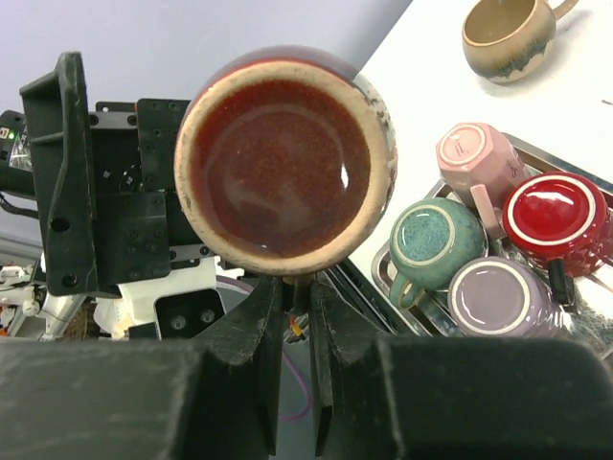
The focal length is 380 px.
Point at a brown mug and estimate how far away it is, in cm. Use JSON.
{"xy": [284, 158], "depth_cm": 10.4}
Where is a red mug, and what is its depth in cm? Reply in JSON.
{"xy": [556, 220], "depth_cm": 33.7}
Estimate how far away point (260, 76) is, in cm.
9.0
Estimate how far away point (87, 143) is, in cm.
16.1
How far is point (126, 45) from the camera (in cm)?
54.9
